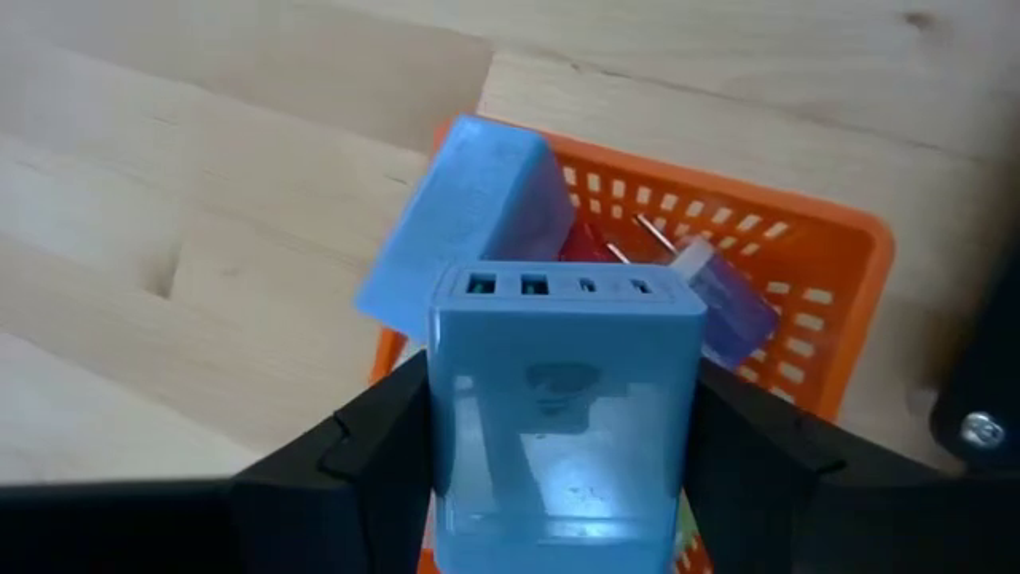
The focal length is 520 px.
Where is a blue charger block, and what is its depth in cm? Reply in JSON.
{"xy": [564, 340], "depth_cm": 8.0}
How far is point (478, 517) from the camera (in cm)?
8.8
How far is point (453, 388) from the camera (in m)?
0.083
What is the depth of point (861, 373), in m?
0.163
